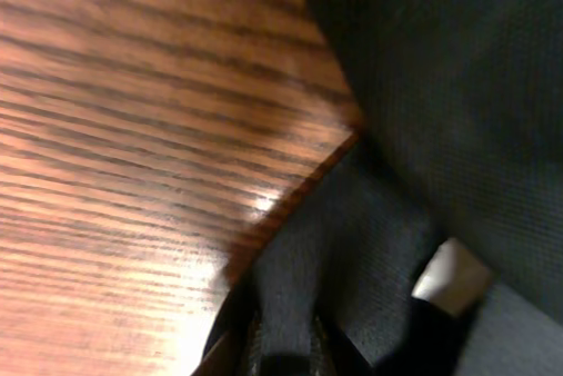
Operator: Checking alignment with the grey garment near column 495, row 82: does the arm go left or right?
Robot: Right
